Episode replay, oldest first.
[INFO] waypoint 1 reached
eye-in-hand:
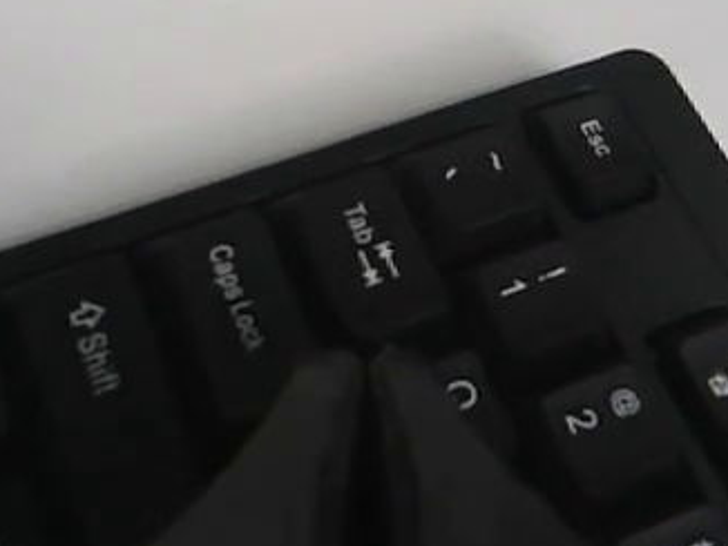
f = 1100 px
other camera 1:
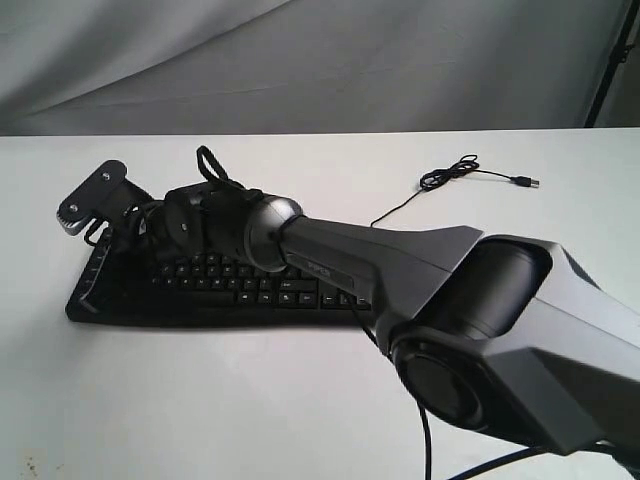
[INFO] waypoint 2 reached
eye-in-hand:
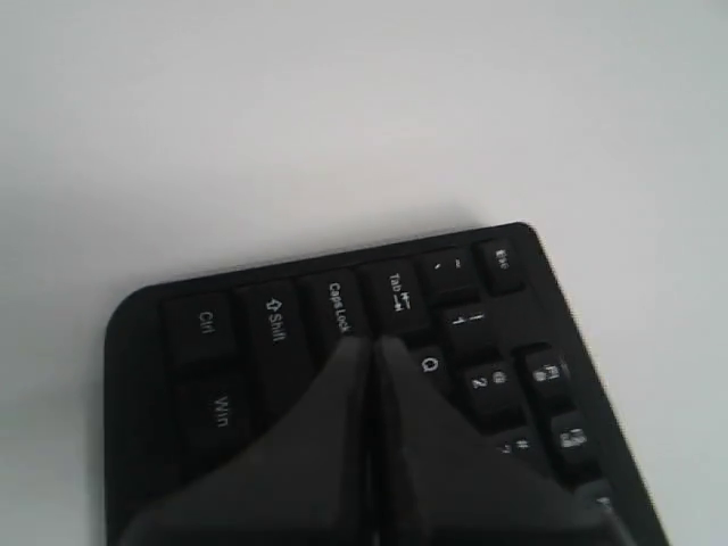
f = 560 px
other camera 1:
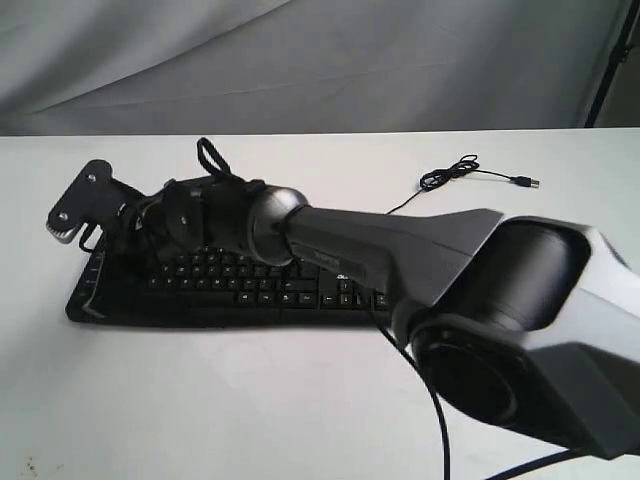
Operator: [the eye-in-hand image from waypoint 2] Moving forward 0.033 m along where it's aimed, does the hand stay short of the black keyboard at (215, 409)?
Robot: no
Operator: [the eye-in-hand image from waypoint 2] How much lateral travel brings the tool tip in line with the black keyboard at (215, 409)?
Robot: 0.039 m to the left
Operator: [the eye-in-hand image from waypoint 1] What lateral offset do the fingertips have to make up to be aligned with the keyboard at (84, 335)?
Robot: 0.035 m to the left
